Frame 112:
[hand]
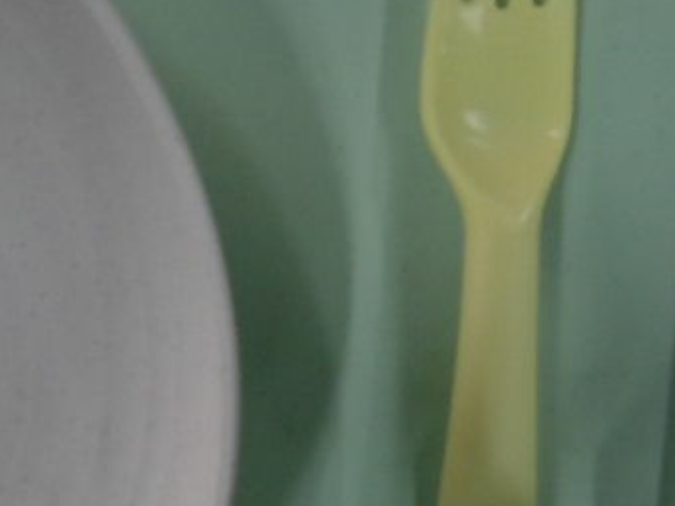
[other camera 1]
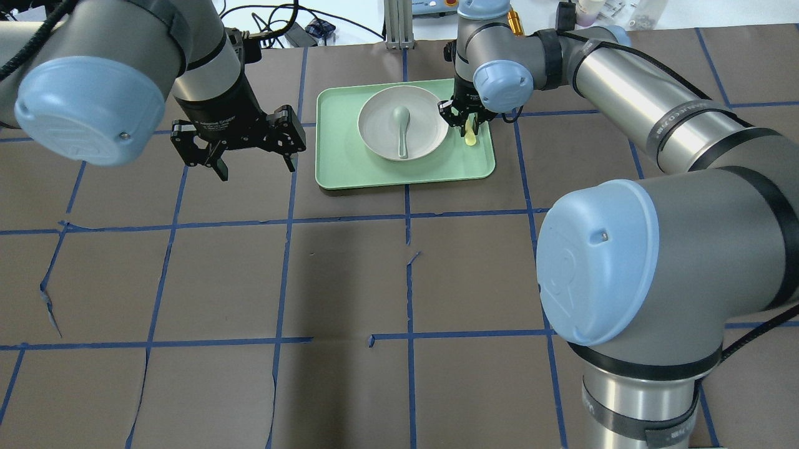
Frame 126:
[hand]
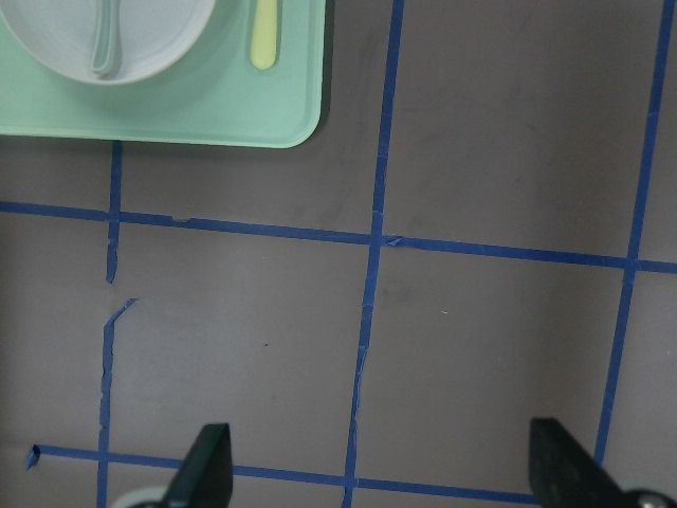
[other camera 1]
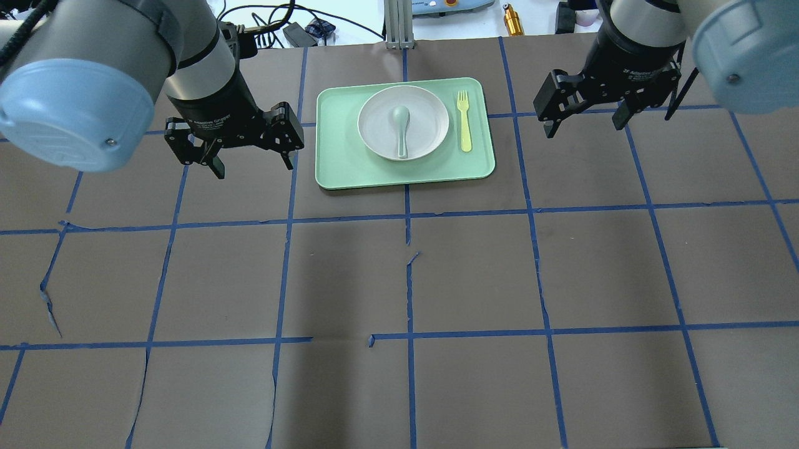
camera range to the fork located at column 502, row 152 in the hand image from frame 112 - 0.154 m.
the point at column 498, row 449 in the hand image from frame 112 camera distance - 0.157 m.
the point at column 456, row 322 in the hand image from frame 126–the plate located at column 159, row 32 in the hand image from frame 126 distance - 0.377 m.
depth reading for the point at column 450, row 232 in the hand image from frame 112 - 0.159 m.
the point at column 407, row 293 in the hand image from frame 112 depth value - 0.161 m.
